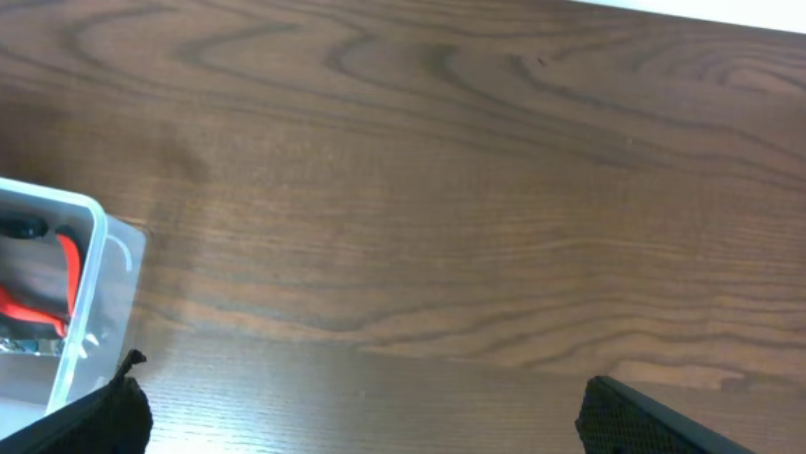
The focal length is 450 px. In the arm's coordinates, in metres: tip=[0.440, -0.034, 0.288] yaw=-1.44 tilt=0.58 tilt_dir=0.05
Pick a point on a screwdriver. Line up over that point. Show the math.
Screwdriver: pixel (17, 224)
Where the gripper would land: (344, 341)
Error right in the picture ≈ -0.271 m
Error up in the picture ≈ 0.093 m
Picture right, in the arm's axes = (cos(yaw), sin(yaw)) = (cos(-1.44), sin(-1.44)) = (0.130, -0.991)
Picture up, in the arm's axes = (-sin(yaw), cos(yaw)) = (0.991, 0.130)
Move = error right × picture right + error up × picture up = -0.271 × (0.130, -0.991) + 0.093 × (0.991, 0.130) = (0.057, 0.281) m
Target = tip + move = (0.440, -0.034) + (0.057, 0.281) = (0.497, 0.247) m
Distance to move = √(0.057² + 0.281²) = 0.287 m
Lined up before the move (within 0.02 m)? 0.287 ≥ 0.02, so no
